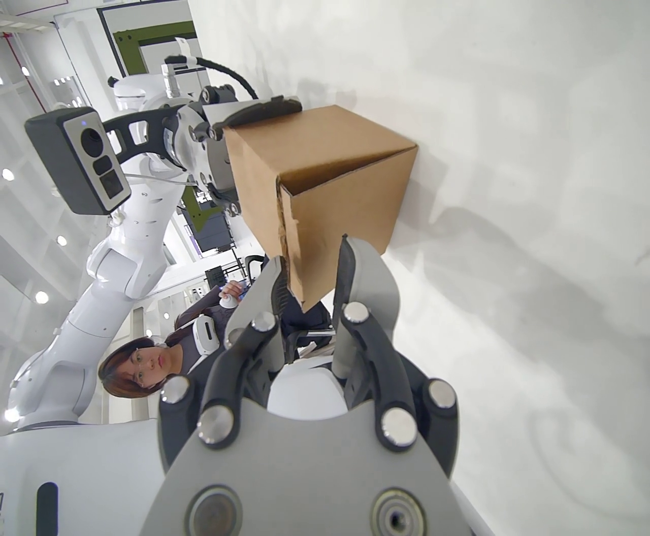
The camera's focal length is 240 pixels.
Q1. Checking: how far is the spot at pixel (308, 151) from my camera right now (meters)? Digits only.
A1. 0.114

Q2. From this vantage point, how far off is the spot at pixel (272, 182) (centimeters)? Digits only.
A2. 10.6

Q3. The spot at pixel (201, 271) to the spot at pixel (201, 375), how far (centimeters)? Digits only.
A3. 655.0

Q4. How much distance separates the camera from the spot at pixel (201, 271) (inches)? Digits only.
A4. 235.0

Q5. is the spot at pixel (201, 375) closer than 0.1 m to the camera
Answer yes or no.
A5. Yes.

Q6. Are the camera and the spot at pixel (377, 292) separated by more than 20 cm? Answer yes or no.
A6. No.

